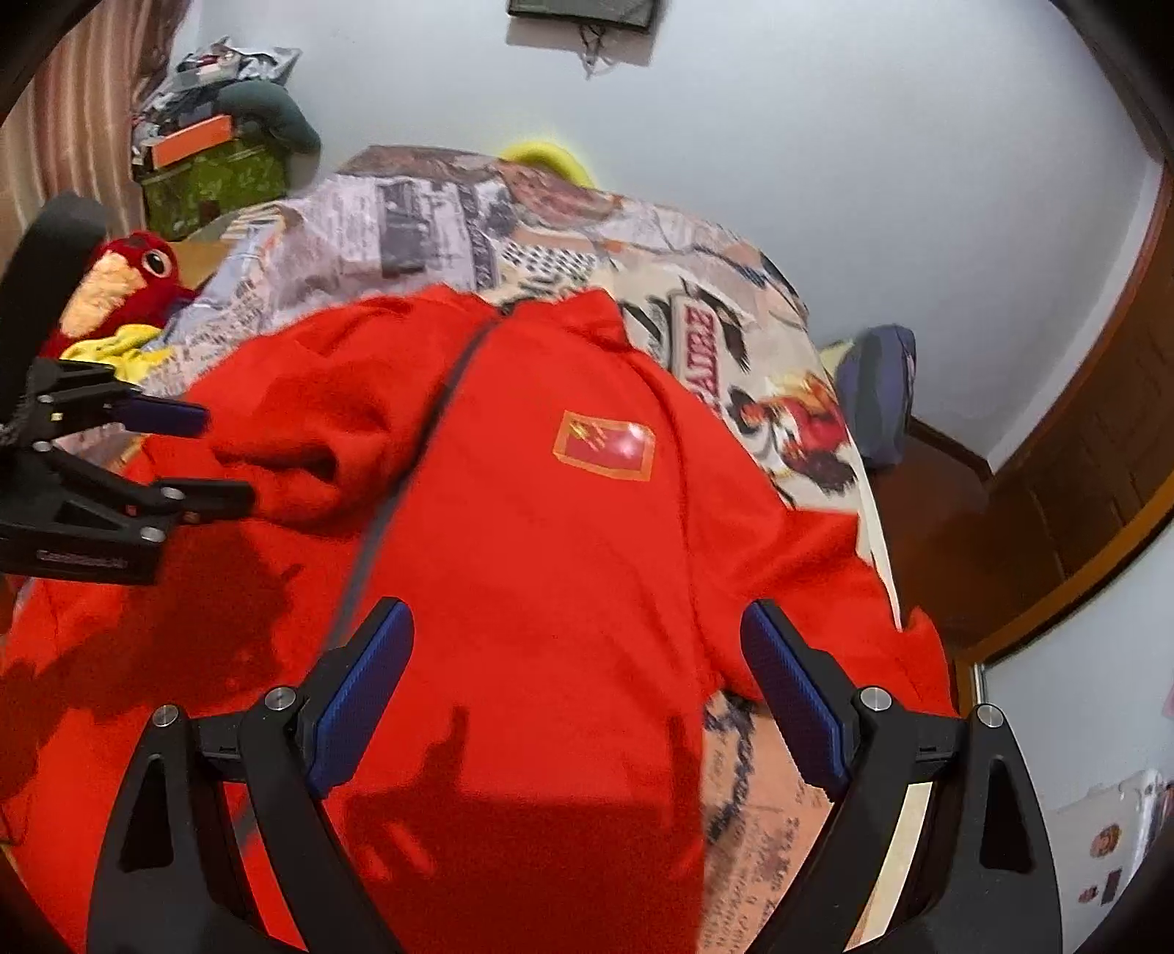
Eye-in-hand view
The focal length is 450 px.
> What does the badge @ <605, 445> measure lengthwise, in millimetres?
about 64 mm
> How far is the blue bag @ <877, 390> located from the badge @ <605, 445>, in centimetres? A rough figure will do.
about 126 cm
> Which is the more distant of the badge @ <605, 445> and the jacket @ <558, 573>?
the badge
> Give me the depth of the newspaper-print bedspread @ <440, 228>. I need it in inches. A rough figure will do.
about 18 in
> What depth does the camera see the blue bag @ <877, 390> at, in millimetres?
about 1122 mm
